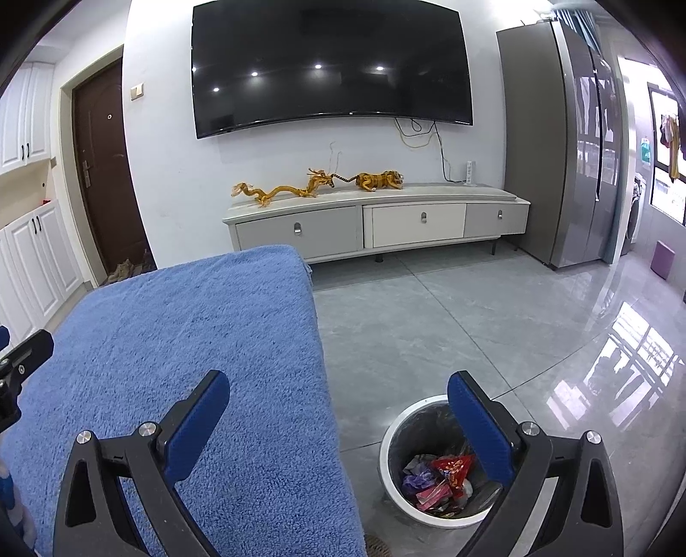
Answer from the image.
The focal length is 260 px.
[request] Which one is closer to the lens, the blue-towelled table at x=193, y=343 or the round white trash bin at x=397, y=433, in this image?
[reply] The blue-towelled table.
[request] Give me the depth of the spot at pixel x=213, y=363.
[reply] 10.5 inches.
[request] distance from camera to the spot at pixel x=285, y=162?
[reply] 48.8 inches.
